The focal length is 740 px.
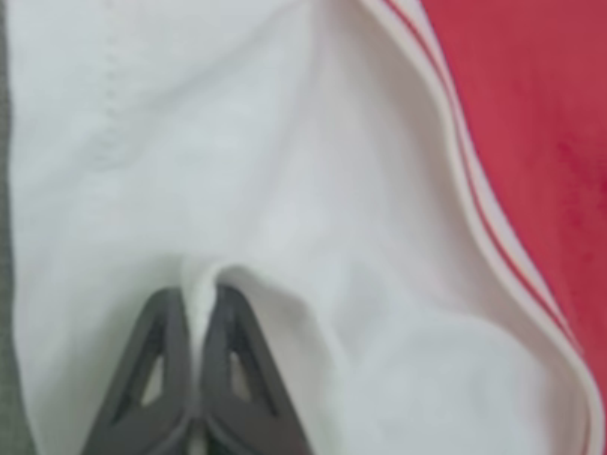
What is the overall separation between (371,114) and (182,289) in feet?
0.16

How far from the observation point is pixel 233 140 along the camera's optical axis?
113 mm

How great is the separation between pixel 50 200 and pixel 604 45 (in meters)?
0.12

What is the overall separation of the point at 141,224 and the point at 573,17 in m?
0.10

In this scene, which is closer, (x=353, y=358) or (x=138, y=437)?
(x=138, y=437)

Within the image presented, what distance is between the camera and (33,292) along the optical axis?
0.10m

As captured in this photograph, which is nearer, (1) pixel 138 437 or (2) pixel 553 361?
(1) pixel 138 437

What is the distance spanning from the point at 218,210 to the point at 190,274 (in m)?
0.01

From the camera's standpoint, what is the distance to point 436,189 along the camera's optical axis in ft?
0.44

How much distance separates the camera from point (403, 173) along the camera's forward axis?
0.434ft

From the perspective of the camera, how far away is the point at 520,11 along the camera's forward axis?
148 mm

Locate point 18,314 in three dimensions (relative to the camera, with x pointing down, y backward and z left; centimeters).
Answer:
(1.2, -9.8, 4.0)

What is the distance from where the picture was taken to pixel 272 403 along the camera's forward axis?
0.08m

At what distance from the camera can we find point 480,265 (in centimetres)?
13.8

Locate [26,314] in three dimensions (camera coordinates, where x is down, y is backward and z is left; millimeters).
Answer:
(12, -98, 39)

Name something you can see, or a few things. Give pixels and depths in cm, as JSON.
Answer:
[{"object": "white sleeve", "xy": [173, 120], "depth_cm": 10.8}]

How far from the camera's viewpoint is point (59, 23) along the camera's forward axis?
0.325ft

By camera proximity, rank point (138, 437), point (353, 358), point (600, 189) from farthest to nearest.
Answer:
point (600, 189)
point (353, 358)
point (138, 437)
